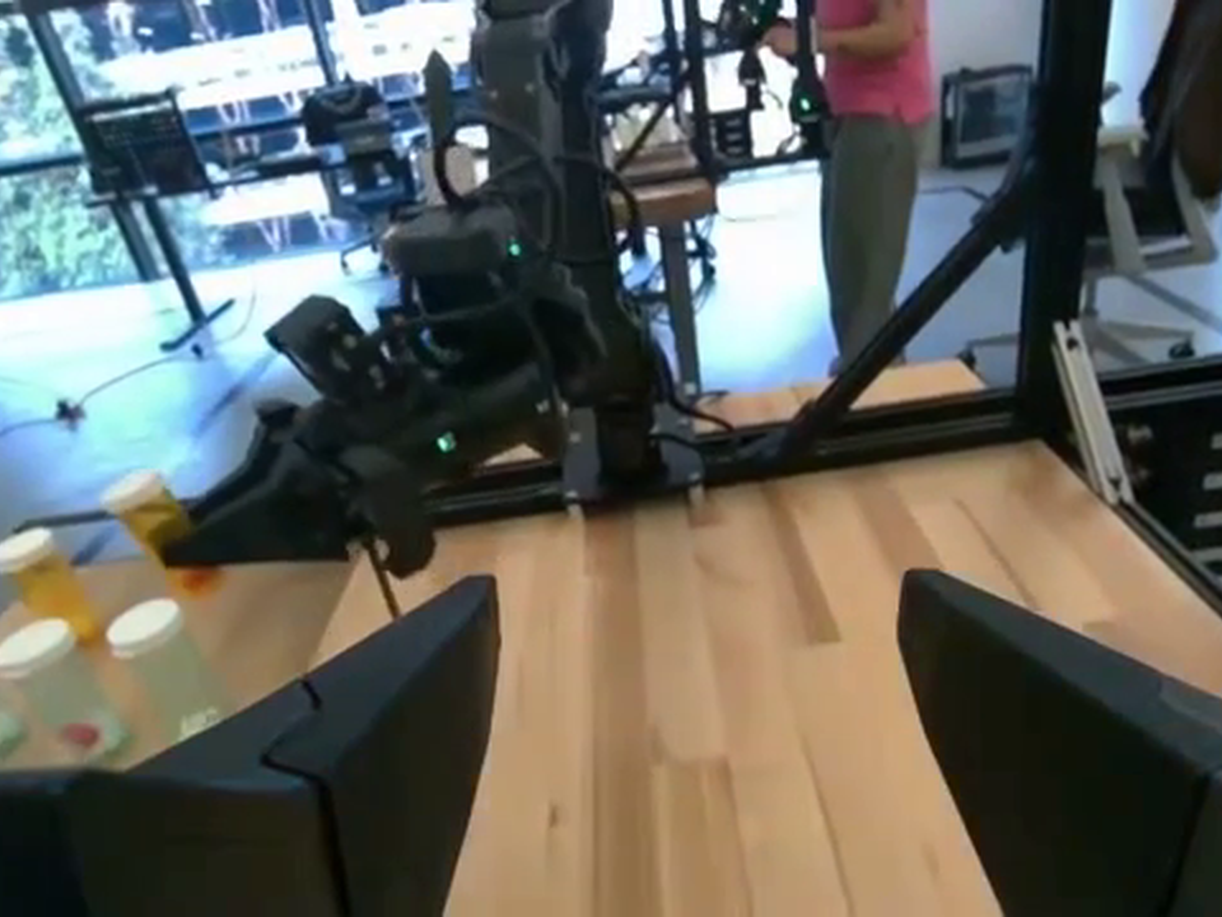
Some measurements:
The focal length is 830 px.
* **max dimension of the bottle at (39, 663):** 6.5 centimetres
